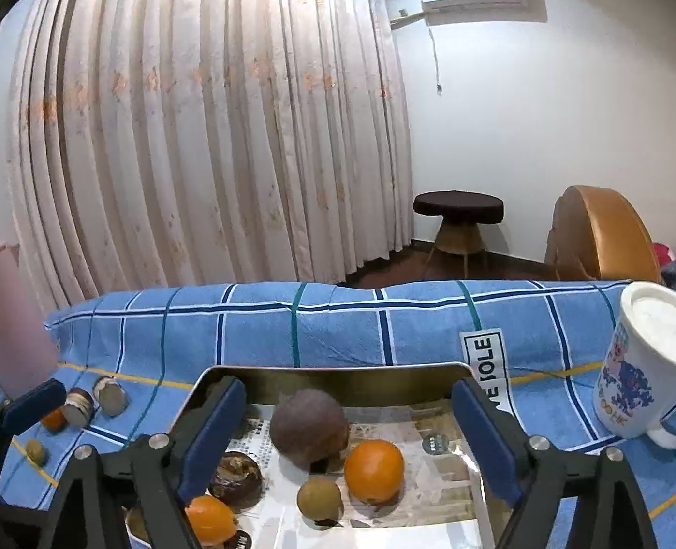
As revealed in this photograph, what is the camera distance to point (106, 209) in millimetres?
774

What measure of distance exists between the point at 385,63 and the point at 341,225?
52.37 inches

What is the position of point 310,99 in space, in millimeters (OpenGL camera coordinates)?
(-151, 940, -1391)

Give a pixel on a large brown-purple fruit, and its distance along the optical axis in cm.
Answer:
(309, 428), 15.7 cm

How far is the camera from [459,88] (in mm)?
1812

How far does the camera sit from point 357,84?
164.0 centimetres

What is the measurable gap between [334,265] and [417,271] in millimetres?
636

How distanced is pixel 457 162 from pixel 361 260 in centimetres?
110.6

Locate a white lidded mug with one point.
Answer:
(653, 368)

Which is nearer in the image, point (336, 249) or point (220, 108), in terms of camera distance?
point (220, 108)

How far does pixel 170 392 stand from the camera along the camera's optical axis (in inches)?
9.53

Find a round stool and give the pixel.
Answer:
[458, 223]

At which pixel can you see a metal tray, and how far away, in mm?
(334, 375), 199 mm

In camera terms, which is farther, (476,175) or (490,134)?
(476,175)

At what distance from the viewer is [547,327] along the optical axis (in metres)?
0.206

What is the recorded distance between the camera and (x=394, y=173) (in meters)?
2.113

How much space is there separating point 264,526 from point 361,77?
6.908 ft

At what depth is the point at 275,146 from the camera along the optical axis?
1.263 metres

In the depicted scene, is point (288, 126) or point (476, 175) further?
point (476, 175)

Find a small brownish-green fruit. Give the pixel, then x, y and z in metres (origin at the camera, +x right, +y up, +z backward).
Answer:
[320, 498], at (-0.011, -0.121, -0.127)

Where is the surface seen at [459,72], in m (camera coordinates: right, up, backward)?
(0.903, 1.572, -1.750)

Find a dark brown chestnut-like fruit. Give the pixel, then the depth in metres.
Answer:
[236,479], 0.144 metres

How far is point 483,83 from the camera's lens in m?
1.687
